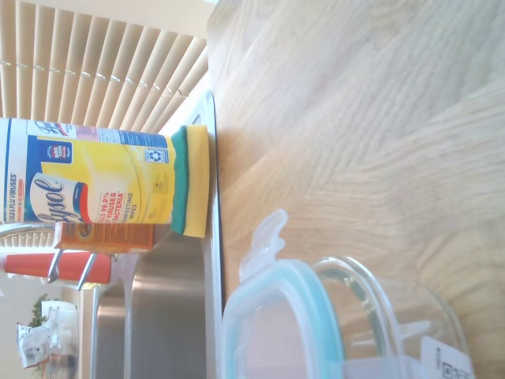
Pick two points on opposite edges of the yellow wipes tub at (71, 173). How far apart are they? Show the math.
Physical size ≈ 10.1 cm
Opposite edges: (93, 127), (93, 222)
Apparent size = 222 - 127 = 95 px
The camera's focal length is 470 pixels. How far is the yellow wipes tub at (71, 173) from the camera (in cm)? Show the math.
Depth = focal length × physical size / apparent size = 470 × 10.1 / 95 = 50.0 cm
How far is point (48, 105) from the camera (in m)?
0.747
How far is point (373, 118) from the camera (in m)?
0.248
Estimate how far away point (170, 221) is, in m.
0.555
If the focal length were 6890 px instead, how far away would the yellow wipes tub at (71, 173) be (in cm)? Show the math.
Depth = focal length × physical size / apparent size = 6890 × 10.1 / 95 = 732.5 cm
